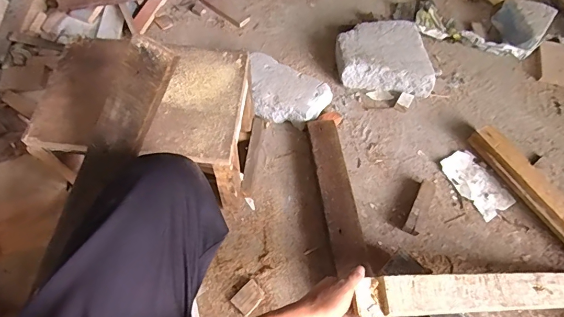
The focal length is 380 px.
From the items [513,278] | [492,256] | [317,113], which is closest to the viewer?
[513,278]

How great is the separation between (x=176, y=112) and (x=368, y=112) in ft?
1.51

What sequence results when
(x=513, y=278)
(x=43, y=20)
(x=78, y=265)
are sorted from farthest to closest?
(x=43, y=20), (x=513, y=278), (x=78, y=265)

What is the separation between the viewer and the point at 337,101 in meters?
0.90

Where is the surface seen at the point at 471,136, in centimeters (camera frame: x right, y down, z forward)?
(41.2, -4.8, 83.8)

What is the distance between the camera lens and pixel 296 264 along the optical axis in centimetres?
72.0

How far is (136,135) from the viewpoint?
1.762ft

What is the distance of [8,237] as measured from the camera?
0.71m

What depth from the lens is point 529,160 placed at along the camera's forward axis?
82.8cm

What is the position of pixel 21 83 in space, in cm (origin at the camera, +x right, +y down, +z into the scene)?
(-60.9, -17.4, 89.9)

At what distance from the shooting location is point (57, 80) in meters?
0.66

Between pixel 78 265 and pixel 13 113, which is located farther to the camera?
pixel 13 113

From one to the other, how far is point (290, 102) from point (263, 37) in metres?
0.27

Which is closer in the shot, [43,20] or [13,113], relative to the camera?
[13,113]

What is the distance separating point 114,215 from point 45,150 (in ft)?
0.94

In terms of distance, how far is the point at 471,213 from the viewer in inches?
30.37

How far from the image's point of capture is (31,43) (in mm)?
912

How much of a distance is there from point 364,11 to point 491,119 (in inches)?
16.93

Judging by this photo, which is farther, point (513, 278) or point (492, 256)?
point (492, 256)

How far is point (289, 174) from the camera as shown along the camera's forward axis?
0.81 meters

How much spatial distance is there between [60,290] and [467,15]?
1116 mm

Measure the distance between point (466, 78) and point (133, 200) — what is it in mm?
841

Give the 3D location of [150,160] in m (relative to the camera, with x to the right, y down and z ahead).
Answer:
(-0.157, 0.002, 0.463)
